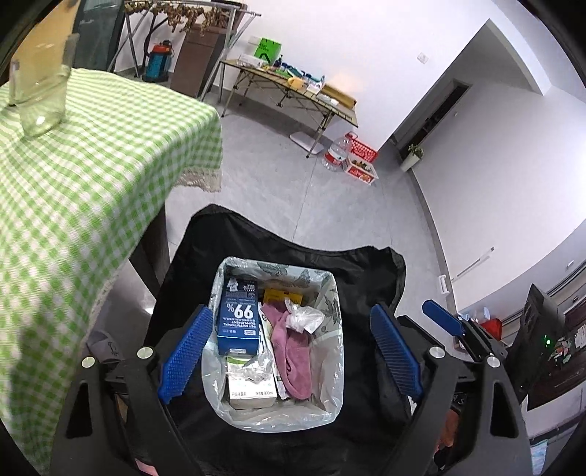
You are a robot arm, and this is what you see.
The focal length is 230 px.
- depth order the surface at x=351, y=69 vs the surface at x=123, y=188 - farther: the surface at x=351, y=69
- distance camera to the surface at x=174, y=270: 44 cm
- the surface at x=351, y=69 ↔ the surface at x=174, y=270 distance: 203 cm
- more distant: the surface at x=289, y=399 or the surface at x=150, y=185: the surface at x=289, y=399
- depth reading for the surface at x=397, y=238: 172 cm
